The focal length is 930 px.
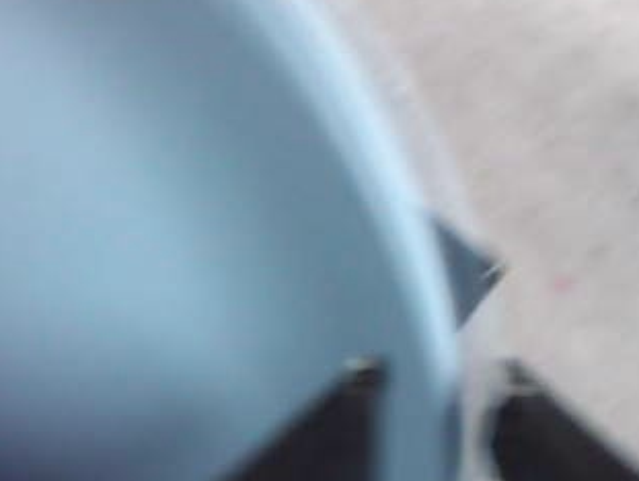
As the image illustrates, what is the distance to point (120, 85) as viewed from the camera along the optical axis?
186 millimetres

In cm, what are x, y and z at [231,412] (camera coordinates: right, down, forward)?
(-1.7, 3.4, 19.0)

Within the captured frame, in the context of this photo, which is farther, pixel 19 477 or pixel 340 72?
pixel 19 477

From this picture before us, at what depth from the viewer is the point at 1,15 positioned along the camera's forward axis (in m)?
0.190

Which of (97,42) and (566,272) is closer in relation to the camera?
(97,42)

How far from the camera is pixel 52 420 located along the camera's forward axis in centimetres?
20.4

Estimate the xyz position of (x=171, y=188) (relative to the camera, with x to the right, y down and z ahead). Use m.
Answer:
(-0.029, -0.010, 0.188)

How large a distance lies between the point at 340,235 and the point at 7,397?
0.272 feet

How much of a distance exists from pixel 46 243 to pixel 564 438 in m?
0.128

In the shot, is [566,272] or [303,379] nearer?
[303,379]

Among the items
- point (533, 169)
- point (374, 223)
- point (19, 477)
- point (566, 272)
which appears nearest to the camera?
point (374, 223)

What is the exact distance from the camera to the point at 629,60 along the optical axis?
53.3 cm

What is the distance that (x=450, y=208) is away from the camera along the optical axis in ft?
1.335

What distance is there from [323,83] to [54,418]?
0.299 feet

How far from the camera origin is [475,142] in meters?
0.441

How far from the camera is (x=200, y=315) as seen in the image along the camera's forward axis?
190mm

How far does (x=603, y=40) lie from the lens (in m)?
0.539

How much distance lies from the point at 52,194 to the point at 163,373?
0.042 m

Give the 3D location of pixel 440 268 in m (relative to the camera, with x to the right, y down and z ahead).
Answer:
(0.037, 0.009, 0.284)

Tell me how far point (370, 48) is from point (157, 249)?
11.54 inches

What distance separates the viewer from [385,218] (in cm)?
16.8

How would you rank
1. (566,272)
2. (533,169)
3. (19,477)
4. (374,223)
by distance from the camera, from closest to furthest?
(374,223)
(19,477)
(566,272)
(533,169)

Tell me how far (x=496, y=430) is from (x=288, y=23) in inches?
3.44
